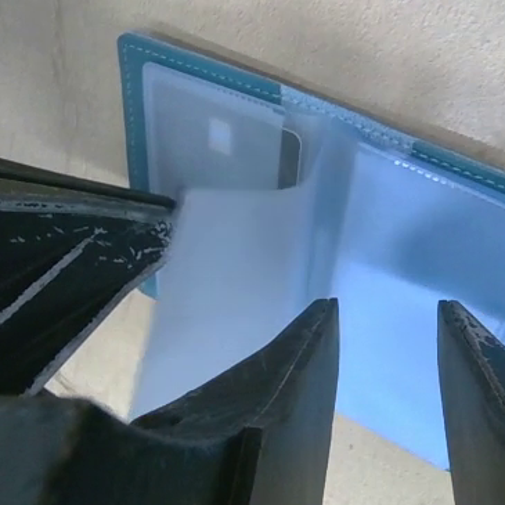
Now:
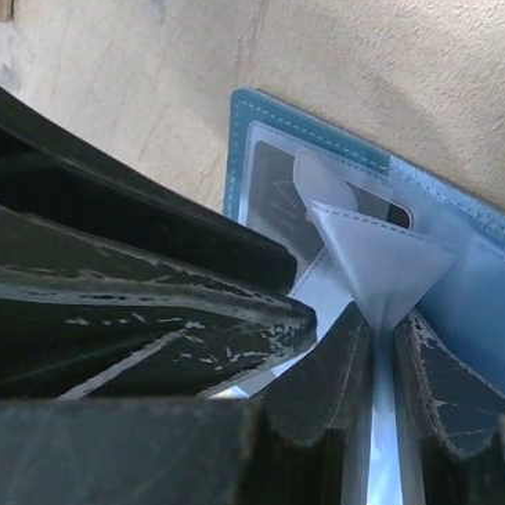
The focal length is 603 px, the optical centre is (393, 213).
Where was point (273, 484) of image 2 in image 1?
on the gripper
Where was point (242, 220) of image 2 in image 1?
hidden
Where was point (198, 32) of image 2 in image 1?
[17, 62]
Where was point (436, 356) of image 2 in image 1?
on the gripper
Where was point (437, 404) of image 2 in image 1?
on the gripper
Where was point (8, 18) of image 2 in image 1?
out of view
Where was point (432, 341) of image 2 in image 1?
on the gripper
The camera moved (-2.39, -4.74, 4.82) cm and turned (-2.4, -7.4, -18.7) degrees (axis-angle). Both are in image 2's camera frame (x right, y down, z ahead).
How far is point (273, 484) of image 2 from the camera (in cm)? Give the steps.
Match in image 1: it moves with the camera, so can't triangulate
Depth by eye ≈ 4.2 cm
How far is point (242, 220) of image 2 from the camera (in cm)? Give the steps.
Match in image 1: hidden, so can't triangulate
Depth by eye ≈ 18.6 cm
